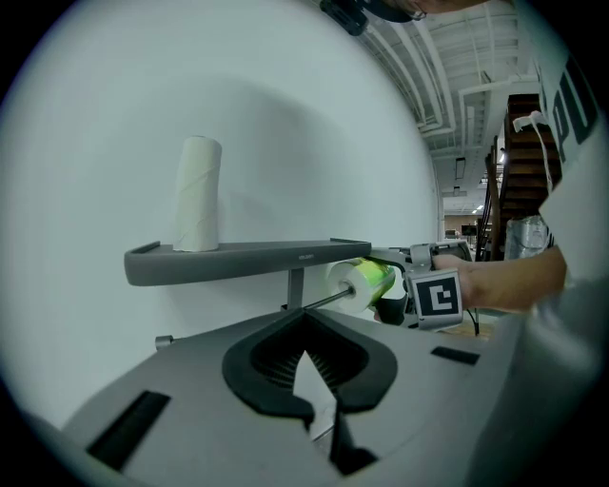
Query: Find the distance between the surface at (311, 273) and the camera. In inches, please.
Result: 10.7 inches
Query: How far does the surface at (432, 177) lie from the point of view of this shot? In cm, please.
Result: 131.3 centimeters
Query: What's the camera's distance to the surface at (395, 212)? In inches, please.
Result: 20.2 inches
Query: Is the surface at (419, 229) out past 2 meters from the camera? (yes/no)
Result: no
